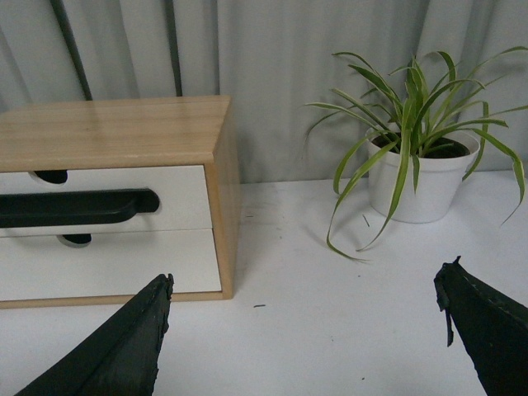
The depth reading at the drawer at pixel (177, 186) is fourteen inches.
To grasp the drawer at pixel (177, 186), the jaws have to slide left.
